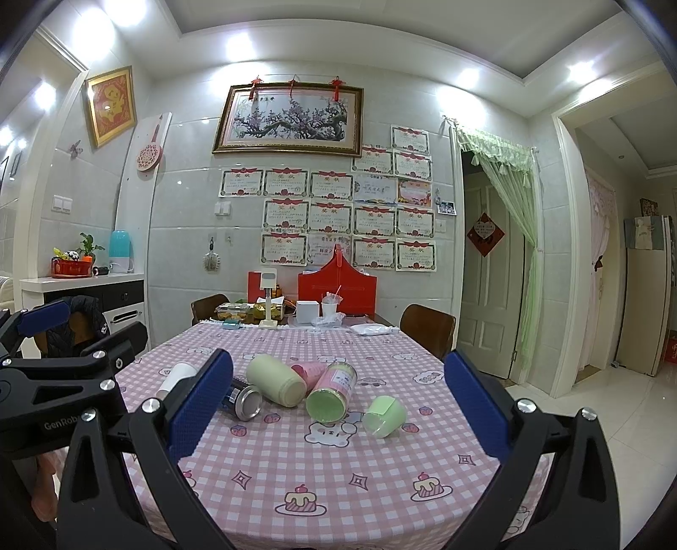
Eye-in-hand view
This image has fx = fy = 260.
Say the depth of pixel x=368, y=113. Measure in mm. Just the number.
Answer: 1522
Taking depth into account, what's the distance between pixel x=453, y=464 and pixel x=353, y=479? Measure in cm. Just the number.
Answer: 13.8
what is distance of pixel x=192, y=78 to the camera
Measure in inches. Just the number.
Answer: 53.6
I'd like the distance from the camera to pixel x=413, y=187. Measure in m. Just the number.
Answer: 1.574
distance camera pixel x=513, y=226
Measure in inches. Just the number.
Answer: 75.6
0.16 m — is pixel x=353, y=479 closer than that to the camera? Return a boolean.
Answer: false
